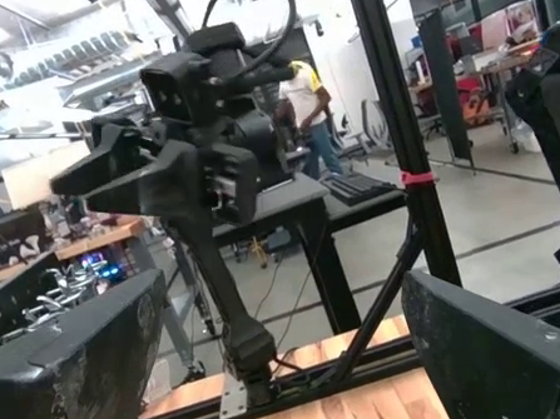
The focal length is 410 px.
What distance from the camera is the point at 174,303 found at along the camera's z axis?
2.319 meters

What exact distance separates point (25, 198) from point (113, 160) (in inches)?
76.40

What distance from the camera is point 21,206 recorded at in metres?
1.940

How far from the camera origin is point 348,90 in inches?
208.56

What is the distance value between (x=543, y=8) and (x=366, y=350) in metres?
5.807

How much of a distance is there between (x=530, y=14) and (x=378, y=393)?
5793 mm

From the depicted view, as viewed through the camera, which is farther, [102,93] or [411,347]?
[102,93]

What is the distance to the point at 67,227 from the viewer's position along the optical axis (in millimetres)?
2164

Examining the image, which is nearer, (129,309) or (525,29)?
(129,309)

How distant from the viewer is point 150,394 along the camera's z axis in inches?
33.45

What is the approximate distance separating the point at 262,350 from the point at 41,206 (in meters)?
1.834

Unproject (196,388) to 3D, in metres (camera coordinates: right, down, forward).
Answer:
(-0.180, 0.383, 0.848)

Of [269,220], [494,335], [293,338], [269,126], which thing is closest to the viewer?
[494,335]

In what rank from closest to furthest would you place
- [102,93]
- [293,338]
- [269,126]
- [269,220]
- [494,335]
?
1. [494,335]
2. [269,126]
3. [269,220]
4. [293,338]
5. [102,93]

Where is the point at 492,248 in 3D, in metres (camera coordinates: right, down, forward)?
(1.327, 0.244, 2.605)

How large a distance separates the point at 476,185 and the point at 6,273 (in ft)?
12.412

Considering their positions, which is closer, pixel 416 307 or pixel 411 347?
pixel 416 307

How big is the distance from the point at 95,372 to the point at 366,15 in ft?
2.023

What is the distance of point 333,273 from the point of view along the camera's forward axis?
50.70 inches

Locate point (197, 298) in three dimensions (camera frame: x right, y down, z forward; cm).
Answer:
(-56.7, 60.8, 273.5)

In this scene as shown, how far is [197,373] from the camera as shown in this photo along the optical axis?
7.191 ft

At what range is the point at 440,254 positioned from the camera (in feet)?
2.134

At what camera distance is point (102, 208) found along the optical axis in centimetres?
27.3
